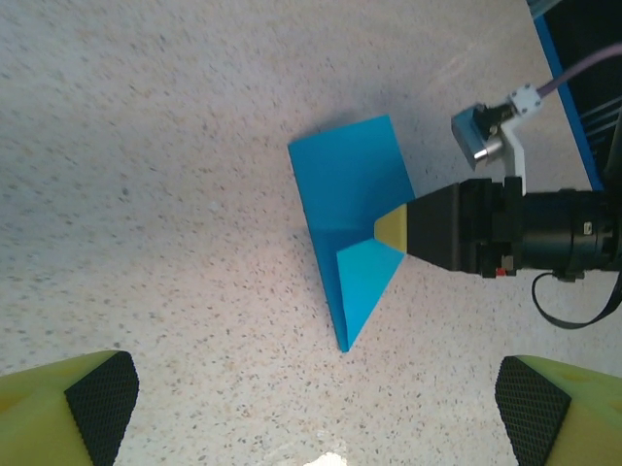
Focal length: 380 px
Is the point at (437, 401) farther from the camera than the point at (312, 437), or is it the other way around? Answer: point at (437, 401)
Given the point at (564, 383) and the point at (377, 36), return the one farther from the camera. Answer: point at (377, 36)
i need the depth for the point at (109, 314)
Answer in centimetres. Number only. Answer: 24.4
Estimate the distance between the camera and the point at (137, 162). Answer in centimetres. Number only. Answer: 27.9
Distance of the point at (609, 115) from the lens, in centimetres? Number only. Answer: 67.0
